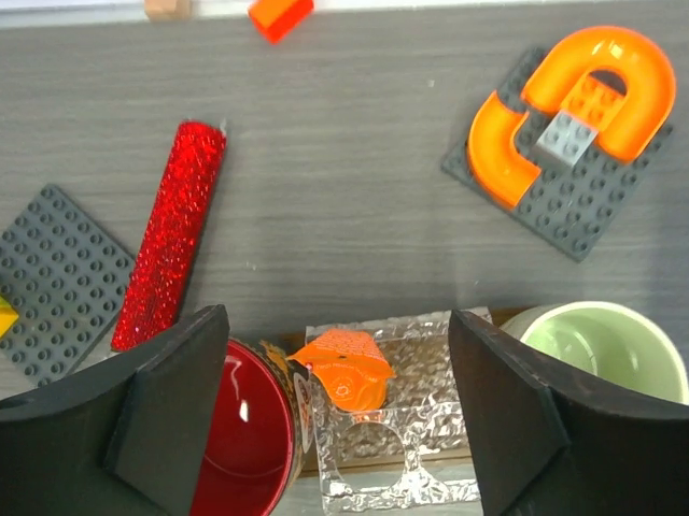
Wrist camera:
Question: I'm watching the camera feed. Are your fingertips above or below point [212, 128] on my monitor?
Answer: below

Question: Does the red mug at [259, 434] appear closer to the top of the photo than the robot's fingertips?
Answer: no

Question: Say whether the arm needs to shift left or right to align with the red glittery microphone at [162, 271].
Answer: left

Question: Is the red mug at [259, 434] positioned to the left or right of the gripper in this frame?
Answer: left

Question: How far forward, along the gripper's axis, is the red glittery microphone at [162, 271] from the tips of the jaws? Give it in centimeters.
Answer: 13.5 cm

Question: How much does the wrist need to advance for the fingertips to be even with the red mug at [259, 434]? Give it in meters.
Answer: 0.028 m

